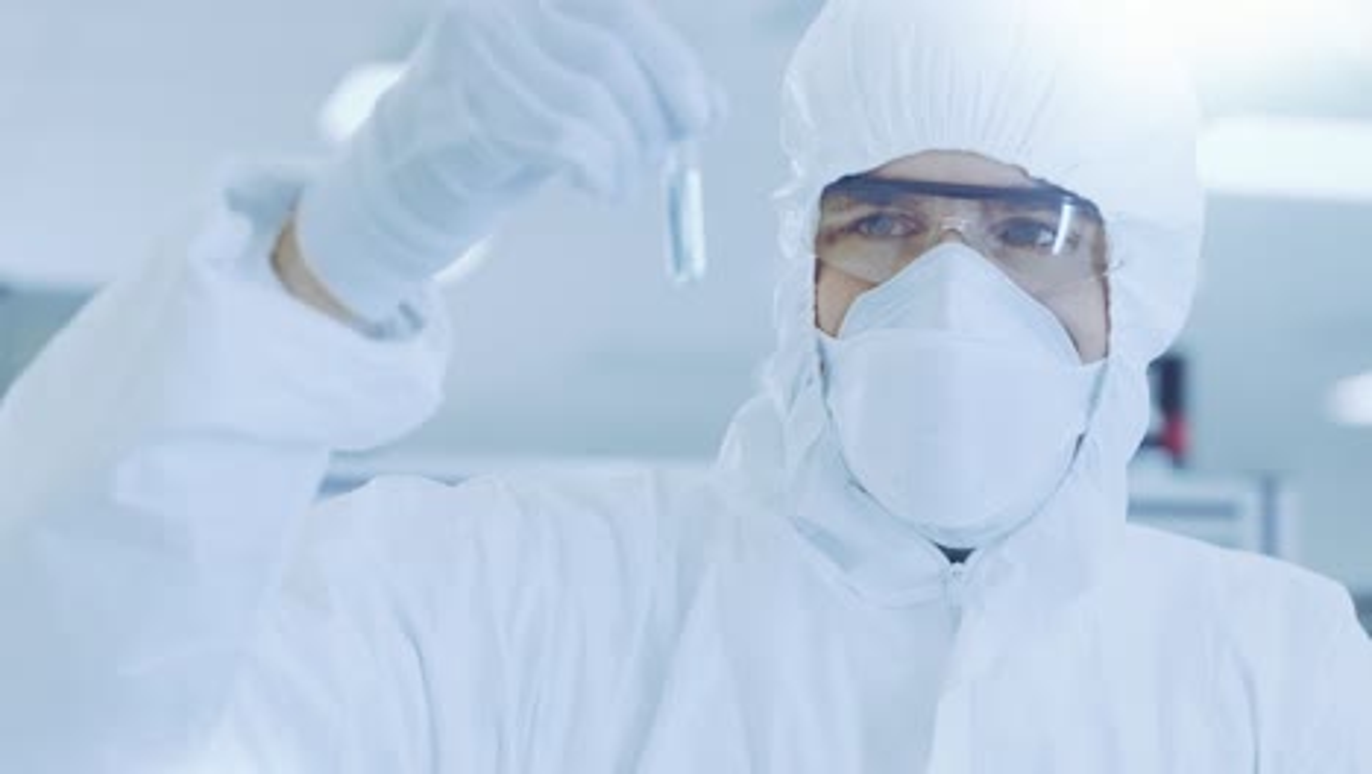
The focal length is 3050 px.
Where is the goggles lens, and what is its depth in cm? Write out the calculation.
Location: (974, 215)
Endpoints: (822, 218), (1106, 244)
Size in the image = √((1106 - 822)² + (244 - 218)²) = 285 px
True size ≈ 14.6 cm
Depth = focal length · true size / size in the image = 3050 · 14.6 / 285 = 156.2 cm
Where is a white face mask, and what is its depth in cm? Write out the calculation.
Location: (957, 397)
Endpoints: (916, 262), (998, 537)
Size in the image = √((998 - 916)² + (537 - 262)²) = 287 px
True size ≈ 14.4 cm
Depth = focal length · true size / size in the image = 3050 · 14.4 / 287 = 153.0 cm
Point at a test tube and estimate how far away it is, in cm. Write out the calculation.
Location: (684, 215)
Endpoints: (684, 145), (687, 282)
Size in the image = √((687 - 684)² + (282 - 145)²) = 137 px
True size ≈ 6.0 cm
Depth = focal length · true size / size in the image = 3050 · 6.0 / 137 = 133.6 cm
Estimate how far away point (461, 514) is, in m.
1.515
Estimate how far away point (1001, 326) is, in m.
1.519
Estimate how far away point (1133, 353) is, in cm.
157.8
